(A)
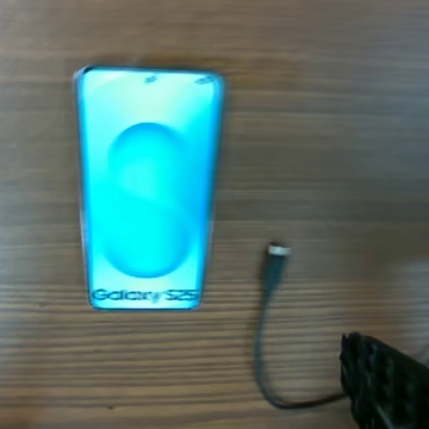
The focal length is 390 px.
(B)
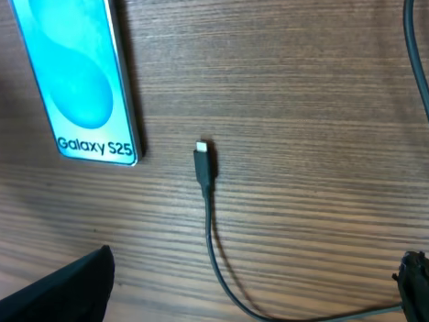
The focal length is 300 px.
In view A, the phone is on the left.
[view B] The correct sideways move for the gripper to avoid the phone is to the right.
